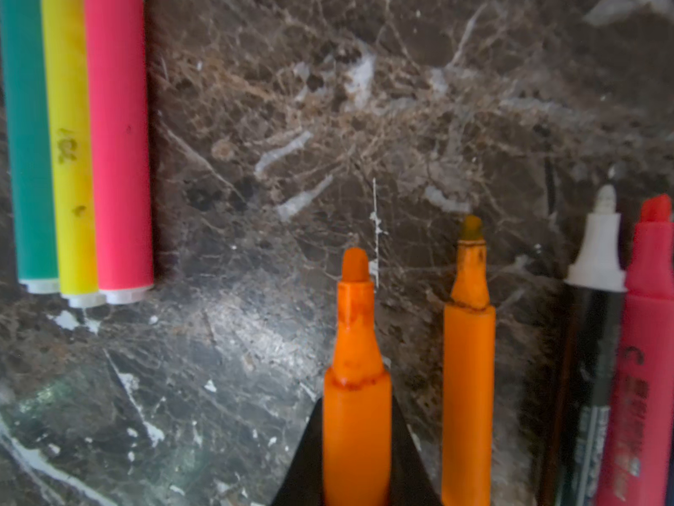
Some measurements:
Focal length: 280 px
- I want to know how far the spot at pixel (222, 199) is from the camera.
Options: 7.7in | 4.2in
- 4.2in
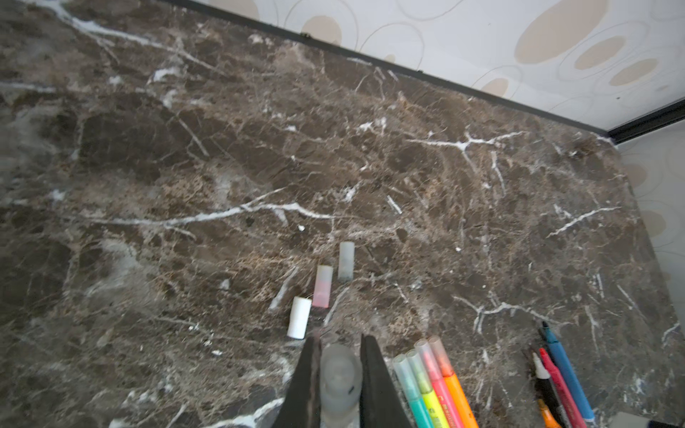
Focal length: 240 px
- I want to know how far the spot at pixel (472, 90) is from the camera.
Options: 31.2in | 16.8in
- 16.8in
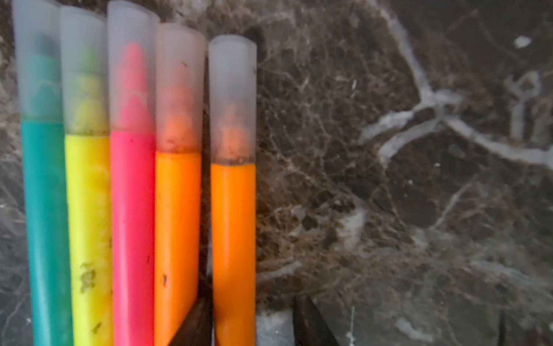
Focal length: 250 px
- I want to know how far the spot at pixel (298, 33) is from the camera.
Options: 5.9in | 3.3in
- 3.3in
